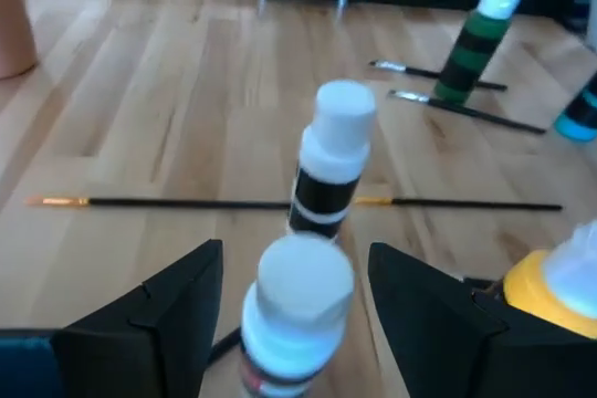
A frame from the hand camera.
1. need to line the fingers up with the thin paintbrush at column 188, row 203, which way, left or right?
Left.
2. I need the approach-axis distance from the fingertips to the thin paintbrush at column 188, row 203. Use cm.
~12.4 cm.
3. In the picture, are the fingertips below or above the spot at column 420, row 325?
Above.
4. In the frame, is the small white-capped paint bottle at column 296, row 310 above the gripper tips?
No.
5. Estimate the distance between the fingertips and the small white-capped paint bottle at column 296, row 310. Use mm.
~20 mm.
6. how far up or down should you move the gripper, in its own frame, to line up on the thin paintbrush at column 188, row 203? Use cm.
Down: 2.6 cm.
